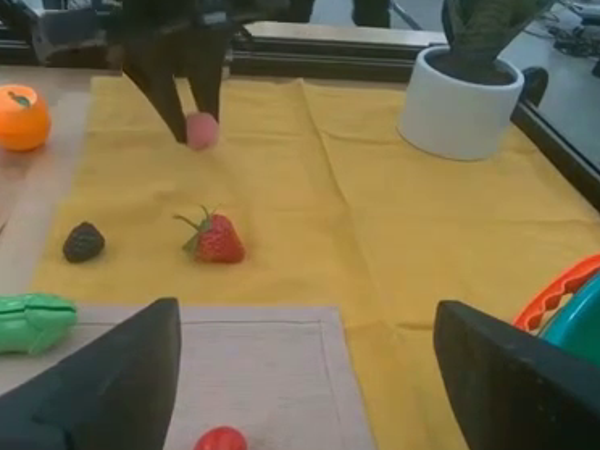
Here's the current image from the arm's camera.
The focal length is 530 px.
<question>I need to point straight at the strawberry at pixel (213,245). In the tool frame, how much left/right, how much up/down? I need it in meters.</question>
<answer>0.034 meters to the left, 0.065 meters down</answer>
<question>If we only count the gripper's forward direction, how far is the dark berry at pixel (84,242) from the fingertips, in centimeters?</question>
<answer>22.6 centimeters</answer>
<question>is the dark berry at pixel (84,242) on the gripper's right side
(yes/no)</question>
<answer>No</answer>
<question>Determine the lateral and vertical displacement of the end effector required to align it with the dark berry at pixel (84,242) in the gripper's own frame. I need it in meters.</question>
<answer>0.118 meters to the left, 0.062 meters down</answer>
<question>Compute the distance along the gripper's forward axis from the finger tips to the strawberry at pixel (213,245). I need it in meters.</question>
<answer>0.229 meters</answer>
